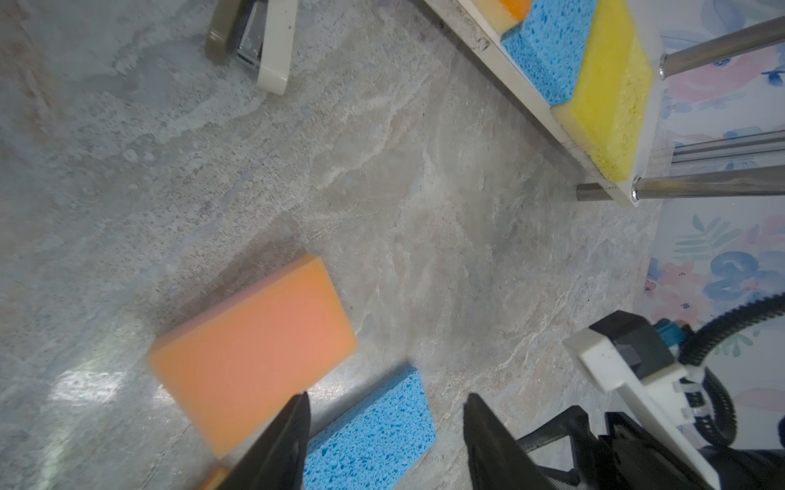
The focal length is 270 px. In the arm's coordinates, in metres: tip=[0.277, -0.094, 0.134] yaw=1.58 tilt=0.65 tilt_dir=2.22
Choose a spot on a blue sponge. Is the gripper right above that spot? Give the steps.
Blue sponge: pixel (543, 43)
Going straight down, the gripper lands at: (304, 324)
Offset right in the picture: about 0.160 m
Offset up in the picture: about 0.180 m
Picture right, in the arm's axes = (cos(yaw), sin(yaw)) = (cos(1.58), sin(1.58)) = (-0.009, 1.000)
Picture up, in the arm's axes = (-sin(yaw), cos(yaw)) = (-1.000, -0.009)
Move = offset right * picture right + offset up * picture up = 0.160 * (-0.009, 1.000) + 0.180 * (-1.000, -0.009) = (-0.181, 0.158) m
Goal = tip + move = (0.277, -0.094) + (-0.181, 0.158) = (0.096, 0.064) m
Distance to move = sqrt((-0.181)^2 + 0.158^2) = 0.240 m
Lined up (within 0.02 m)? 0.240 >= 0.02, so no
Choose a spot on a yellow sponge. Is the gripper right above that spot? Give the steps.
Yellow sponge: pixel (601, 118)
Going straight down, the gripper lands at: (304, 324)
Offset right in the picture: about 0.253 m
Offset up in the picture: about 0.149 m
Picture right, in the arm's axes = (cos(yaw), sin(yaw)) = (cos(1.58), sin(1.58)) = (-0.009, 1.000)
Picture up, in the arm's axes = (-sin(yaw), cos(yaw)) = (-1.000, -0.009)
Move = offset right * picture right + offset up * picture up = 0.253 * (-0.009, 1.000) + 0.149 * (-1.000, -0.009) = (-0.151, 0.252) m
Goal = tip + move = (0.277, -0.094) + (-0.151, 0.252) = (0.126, 0.158) m
Distance to move = sqrt((-0.151)^2 + 0.252^2) = 0.294 m
Lined up (within 0.02 m)? 0.294 >= 0.02, so no
